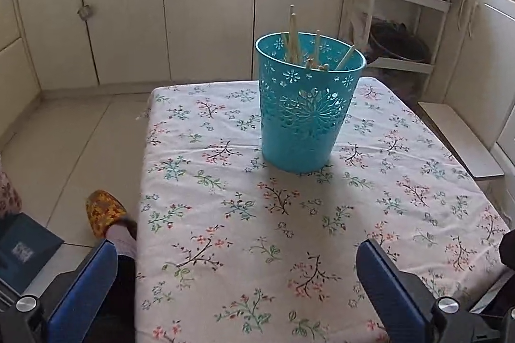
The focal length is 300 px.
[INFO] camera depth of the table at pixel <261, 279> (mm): 279
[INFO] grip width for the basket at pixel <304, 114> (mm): 113
